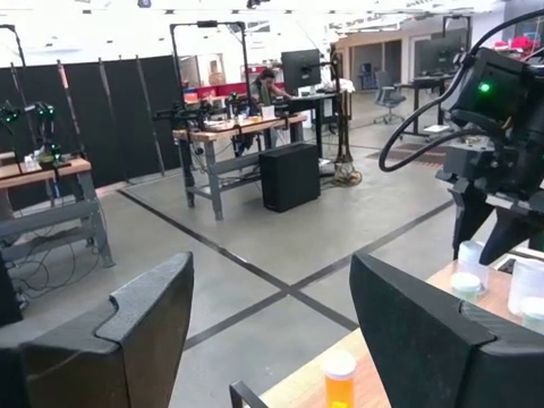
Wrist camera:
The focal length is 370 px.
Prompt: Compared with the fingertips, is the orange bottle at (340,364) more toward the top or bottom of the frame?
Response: Bottom.

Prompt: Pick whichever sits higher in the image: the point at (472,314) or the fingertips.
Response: The fingertips.

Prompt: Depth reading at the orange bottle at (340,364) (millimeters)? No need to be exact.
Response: Approx. 295 mm.

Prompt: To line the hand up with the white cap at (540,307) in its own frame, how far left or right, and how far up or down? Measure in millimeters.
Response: Right: 254 mm / down: 141 mm.

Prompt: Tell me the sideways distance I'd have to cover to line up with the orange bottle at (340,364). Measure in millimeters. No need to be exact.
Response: Right: 66 mm.

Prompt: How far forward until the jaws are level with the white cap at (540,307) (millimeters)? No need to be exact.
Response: Approx. 181 mm.

